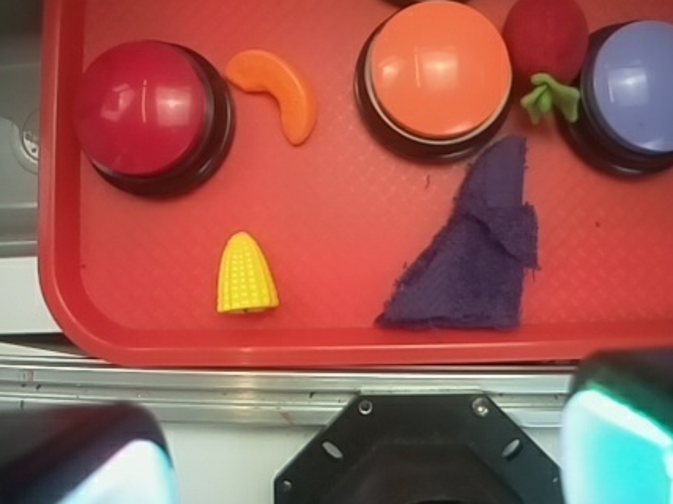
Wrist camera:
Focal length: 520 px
Query: Hey, how wide's the orange-topped button at column 437, row 68? I need it in millimetres.
Result: 72mm
Query: How far is the orange-topped button at column 437, row 68 from the purple cloth at column 465, row 282? I need it in millimetres.
Result: 111mm
